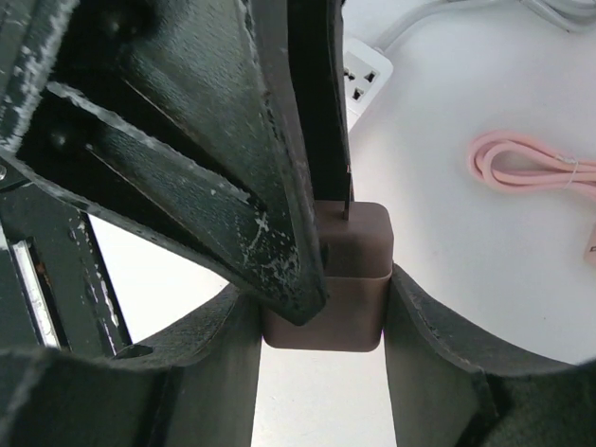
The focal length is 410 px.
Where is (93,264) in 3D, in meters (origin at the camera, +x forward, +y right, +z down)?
(0.347, -0.167, 0.034)

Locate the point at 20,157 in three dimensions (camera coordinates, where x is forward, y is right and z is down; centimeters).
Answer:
(9.2, -5.9, -1.4)

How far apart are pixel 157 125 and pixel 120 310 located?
286mm

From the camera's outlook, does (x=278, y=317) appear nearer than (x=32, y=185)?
Yes

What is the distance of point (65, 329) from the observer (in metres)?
0.34

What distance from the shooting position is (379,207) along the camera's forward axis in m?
0.13

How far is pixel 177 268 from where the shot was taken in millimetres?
345

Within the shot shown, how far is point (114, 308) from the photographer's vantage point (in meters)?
0.34

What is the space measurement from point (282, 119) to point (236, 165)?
0.02 metres

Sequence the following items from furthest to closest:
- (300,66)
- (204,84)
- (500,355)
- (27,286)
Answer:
(27,286), (300,66), (204,84), (500,355)

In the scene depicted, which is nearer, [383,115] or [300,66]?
[300,66]

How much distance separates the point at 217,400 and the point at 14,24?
8.1 cm

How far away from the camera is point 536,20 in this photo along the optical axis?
0.36 metres

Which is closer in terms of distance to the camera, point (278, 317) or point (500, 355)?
point (500, 355)

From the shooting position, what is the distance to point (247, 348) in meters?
0.11

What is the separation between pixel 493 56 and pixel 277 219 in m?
0.35

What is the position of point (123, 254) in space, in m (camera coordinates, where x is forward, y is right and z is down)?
(0.348, -0.143, 0.026)

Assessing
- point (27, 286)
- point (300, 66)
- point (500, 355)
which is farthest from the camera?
point (27, 286)

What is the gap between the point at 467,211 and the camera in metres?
0.34

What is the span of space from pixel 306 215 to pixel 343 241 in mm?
19

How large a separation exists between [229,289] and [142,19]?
6.6 centimetres

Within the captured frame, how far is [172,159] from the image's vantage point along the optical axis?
99 mm

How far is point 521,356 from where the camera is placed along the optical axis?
0.226 ft
